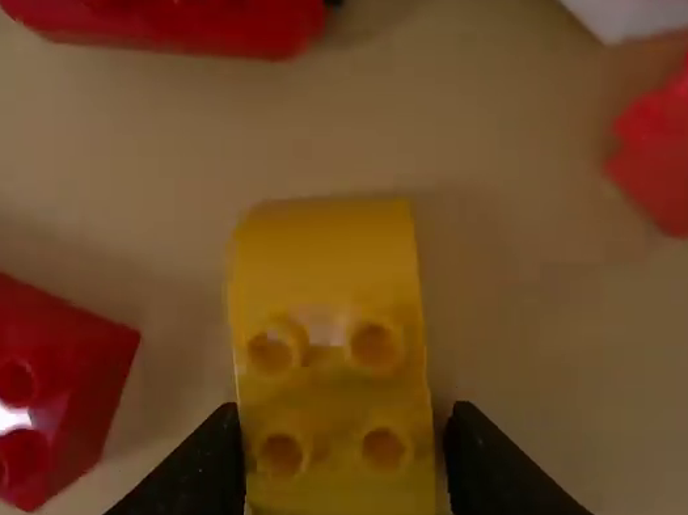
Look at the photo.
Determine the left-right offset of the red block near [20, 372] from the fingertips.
left 5.9 centimetres
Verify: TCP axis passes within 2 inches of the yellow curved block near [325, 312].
yep
